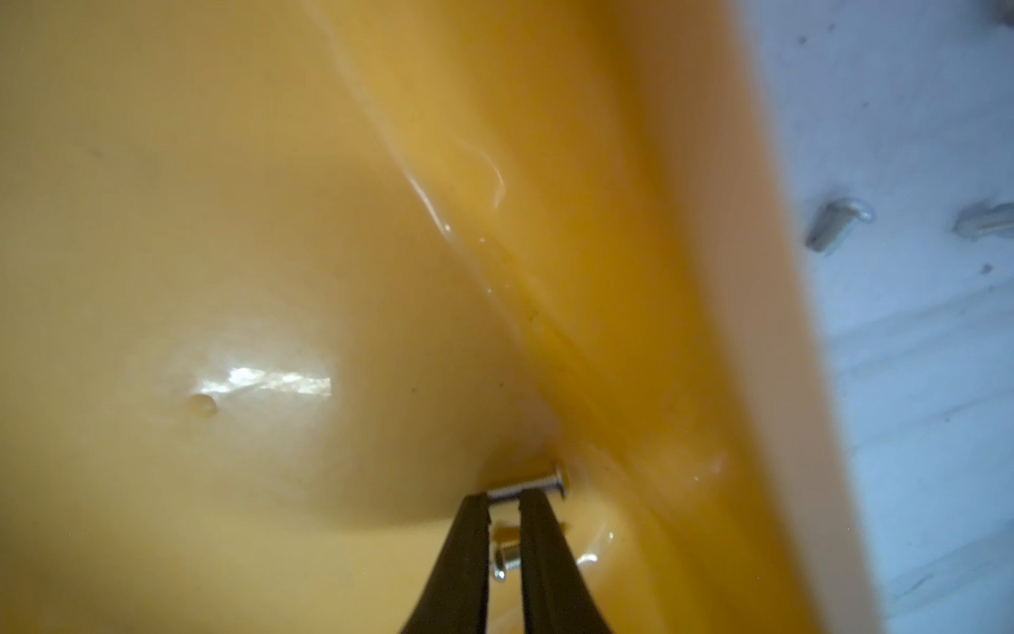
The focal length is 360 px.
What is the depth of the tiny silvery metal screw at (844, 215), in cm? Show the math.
Physical size ≈ 1.8 cm
Opposite edges: (806, 241), (866, 202)
Apparent size = √((866 − 806)² + (241 − 202)²) = 72 px
Depth = focal length × physical size ÷ apparent size = 360 × 1.8 ÷ 72 = 9.0 cm
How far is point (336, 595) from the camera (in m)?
0.103
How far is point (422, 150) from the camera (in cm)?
7.1
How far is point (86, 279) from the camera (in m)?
0.069
